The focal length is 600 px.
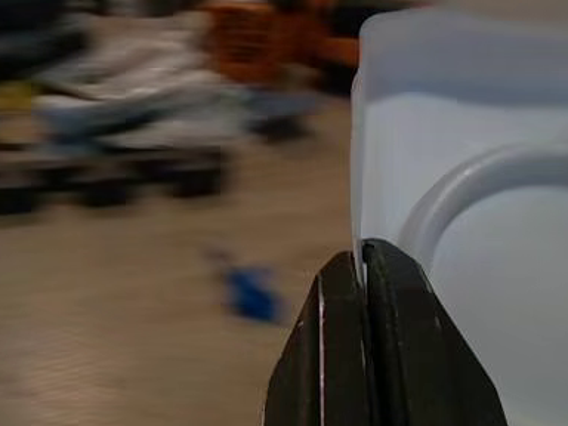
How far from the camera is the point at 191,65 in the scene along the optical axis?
0.51 m

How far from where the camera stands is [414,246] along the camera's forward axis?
11.9 centimetres

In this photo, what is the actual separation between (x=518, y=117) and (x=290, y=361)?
9.7 centimetres

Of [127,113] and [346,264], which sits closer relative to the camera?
[346,264]

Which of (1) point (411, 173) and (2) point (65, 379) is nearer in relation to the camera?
(1) point (411, 173)

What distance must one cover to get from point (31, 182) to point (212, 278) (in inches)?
5.44

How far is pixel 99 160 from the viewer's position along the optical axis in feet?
1.22

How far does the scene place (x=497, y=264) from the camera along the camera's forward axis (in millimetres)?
125

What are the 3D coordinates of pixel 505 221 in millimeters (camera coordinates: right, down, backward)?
(49, 2, -131)

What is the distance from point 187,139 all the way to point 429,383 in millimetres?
364

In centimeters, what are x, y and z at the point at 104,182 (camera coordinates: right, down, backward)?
(-10.7, -1.9, -36.4)

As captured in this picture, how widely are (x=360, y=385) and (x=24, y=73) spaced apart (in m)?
0.49

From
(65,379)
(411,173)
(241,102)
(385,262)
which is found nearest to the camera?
(385,262)

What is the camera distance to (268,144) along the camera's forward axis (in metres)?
0.43

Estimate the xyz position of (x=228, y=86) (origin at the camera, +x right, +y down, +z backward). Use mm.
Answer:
(-43, -99, -464)

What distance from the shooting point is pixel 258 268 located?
0.31 meters

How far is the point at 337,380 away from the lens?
71mm

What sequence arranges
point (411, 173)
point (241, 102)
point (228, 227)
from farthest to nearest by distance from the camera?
point (241, 102) → point (228, 227) → point (411, 173)

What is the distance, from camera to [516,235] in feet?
0.42

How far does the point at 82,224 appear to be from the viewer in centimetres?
34.9

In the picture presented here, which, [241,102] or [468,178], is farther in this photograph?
[241,102]

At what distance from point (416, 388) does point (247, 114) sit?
0.38 metres

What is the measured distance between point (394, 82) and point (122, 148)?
0.897ft
